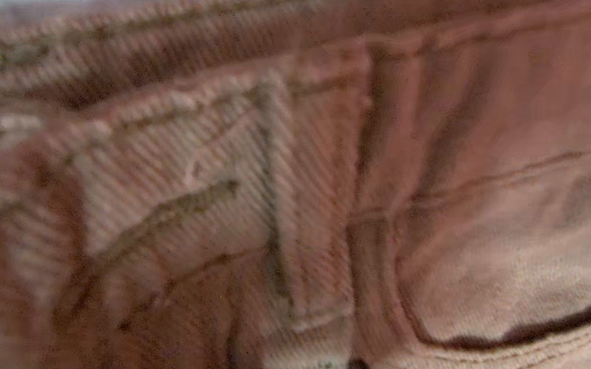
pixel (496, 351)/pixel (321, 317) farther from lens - Pixel (496, 351).
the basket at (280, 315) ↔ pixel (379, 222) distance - No basket in this image.
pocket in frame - Yes.
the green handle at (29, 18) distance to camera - Green handle not found.
